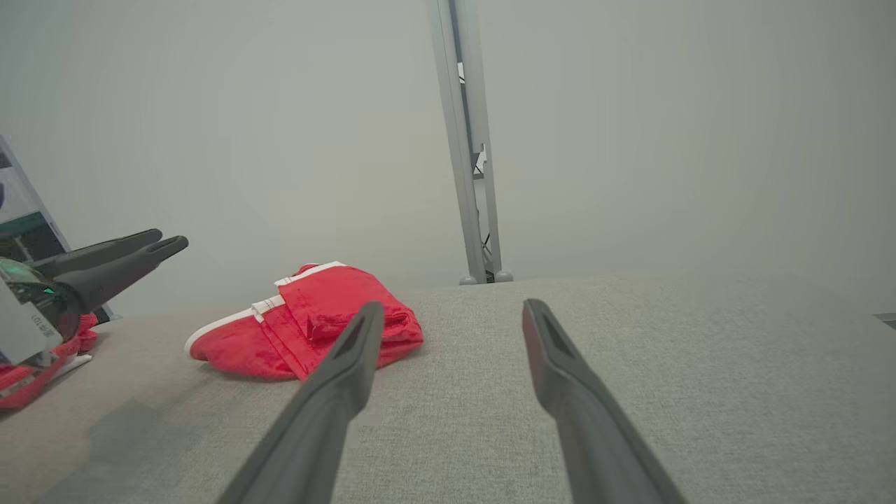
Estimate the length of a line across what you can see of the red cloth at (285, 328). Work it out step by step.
True span ≈ 21.1 cm
Edges: (189, 346), (407, 307)
Span in pixels = √((407 − 189)² + (346 − 307)²) = 221 px
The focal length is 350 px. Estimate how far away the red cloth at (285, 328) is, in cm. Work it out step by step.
Distance = focal length × true span ÷ span in pixels = 350 × 21.1 ÷ 221 = 33.4 cm
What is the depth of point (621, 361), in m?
0.26
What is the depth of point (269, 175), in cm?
68.5
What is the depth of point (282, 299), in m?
0.36
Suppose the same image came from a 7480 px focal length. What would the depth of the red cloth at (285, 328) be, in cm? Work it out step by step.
Distance = focal length × true span ÷ span in pixels = 7480 × 21.1 ÷ 221 = 714.2 cm
